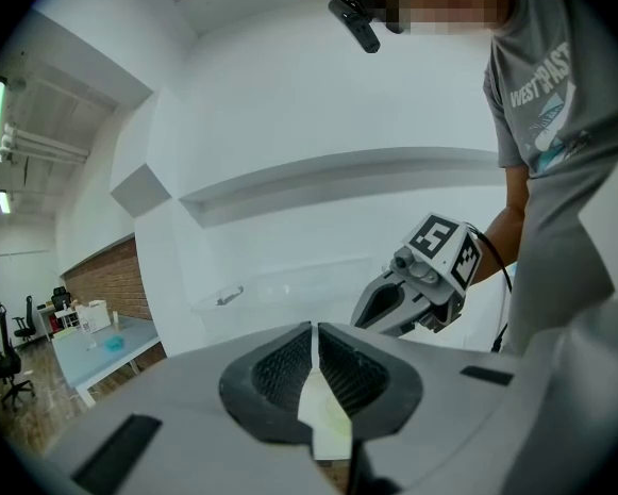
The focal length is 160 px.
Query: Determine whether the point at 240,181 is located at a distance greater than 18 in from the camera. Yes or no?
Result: Yes
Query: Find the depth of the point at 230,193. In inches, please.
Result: 30.4 in
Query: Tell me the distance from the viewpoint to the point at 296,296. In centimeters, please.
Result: 76.9 cm
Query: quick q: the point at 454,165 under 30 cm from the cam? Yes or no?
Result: No
